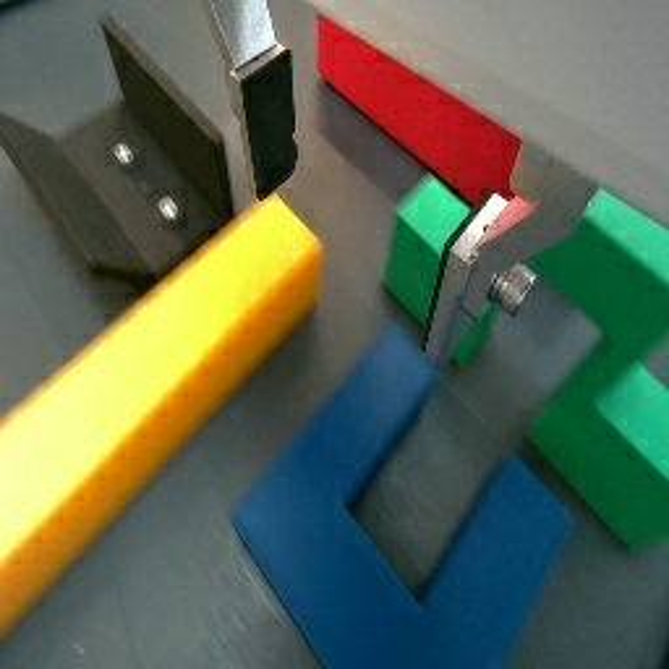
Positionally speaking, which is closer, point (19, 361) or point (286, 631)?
point (286, 631)

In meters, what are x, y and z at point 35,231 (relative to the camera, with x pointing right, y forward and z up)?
(-0.179, 0.247, 0.047)

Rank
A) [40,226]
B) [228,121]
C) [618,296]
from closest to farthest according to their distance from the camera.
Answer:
[618,296] → [40,226] → [228,121]

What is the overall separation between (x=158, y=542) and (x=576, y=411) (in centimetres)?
19.1

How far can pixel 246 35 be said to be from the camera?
0.401 feet

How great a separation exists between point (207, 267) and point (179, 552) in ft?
0.325

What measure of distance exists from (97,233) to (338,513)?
16.8 cm

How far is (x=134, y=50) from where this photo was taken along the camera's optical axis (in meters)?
0.244

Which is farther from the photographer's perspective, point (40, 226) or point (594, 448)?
point (40, 226)

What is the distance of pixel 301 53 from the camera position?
1.099 feet

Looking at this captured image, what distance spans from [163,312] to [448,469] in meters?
0.148

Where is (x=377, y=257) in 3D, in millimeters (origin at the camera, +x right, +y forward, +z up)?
(31, 254, 36)

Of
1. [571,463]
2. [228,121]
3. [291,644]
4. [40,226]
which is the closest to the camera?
[291,644]

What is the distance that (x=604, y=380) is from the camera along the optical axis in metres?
0.161

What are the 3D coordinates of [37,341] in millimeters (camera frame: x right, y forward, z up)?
(-156, 218, -3)

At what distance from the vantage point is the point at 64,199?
0.217 m

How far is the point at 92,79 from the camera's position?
0.308 metres

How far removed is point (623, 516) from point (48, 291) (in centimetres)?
30.9

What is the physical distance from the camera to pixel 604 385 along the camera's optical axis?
16.2 cm

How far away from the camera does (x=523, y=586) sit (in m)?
0.155

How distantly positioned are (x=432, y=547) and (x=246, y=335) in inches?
4.50

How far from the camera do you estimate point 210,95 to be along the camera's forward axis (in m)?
0.307

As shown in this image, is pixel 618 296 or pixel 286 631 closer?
pixel 618 296
